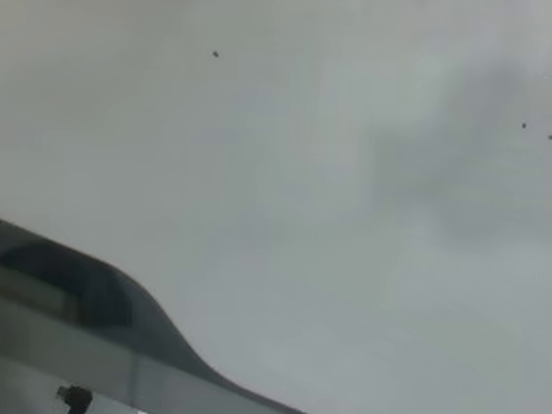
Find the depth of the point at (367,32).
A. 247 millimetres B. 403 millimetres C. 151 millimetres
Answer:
B.
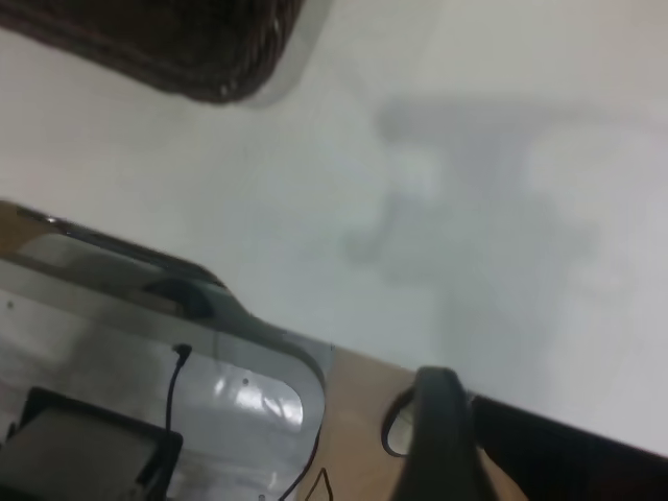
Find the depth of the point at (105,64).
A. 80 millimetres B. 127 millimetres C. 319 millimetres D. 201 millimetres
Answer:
C.
